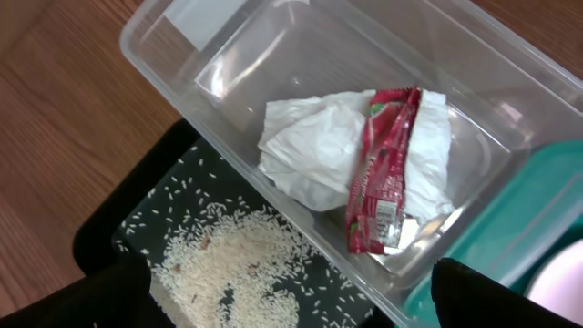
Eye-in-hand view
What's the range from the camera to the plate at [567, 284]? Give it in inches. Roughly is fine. ~10 inches.
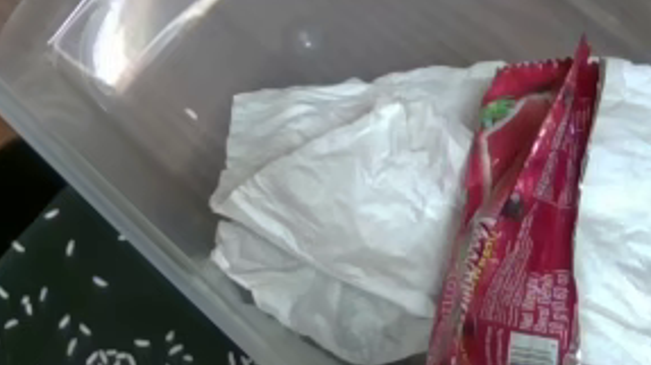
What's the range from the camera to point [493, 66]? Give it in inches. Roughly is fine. ~12 inches.
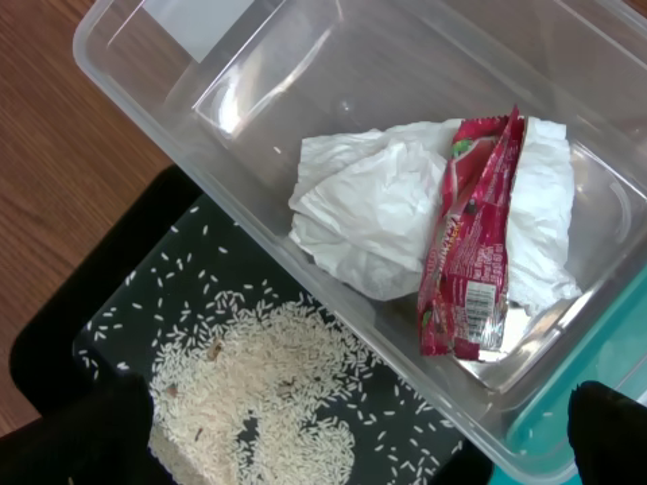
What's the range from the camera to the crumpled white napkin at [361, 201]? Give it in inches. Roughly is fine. ~9 inches.
